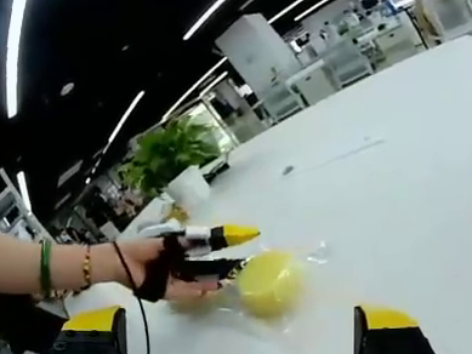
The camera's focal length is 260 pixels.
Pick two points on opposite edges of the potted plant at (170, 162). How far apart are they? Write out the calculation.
Actual size ~ 27.1 cm
Edge pixels: (162, 191), (183, 120)
Size in pixels = sqrt((183 - 162)**2 + (191 - 120)**2) = 74 px
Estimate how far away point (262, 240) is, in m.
0.44
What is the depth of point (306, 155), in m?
0.62
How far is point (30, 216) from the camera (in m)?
1.83
